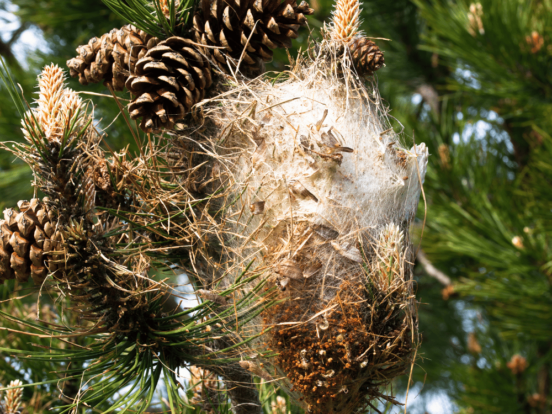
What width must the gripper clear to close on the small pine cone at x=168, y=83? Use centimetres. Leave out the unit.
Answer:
4.1
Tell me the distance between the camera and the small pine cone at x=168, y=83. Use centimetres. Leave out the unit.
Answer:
32.2
